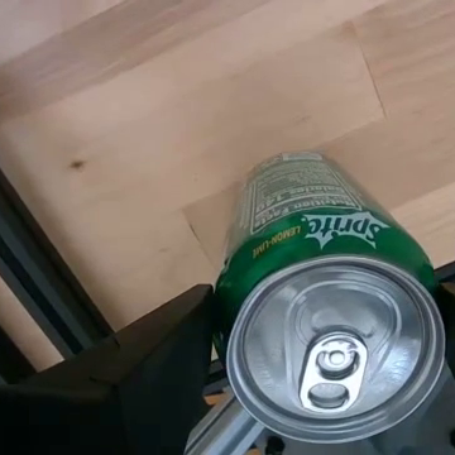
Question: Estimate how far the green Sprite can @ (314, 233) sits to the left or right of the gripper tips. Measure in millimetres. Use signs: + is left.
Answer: 3

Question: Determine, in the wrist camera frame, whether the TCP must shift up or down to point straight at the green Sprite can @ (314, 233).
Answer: up

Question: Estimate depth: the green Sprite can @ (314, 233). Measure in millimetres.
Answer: 95

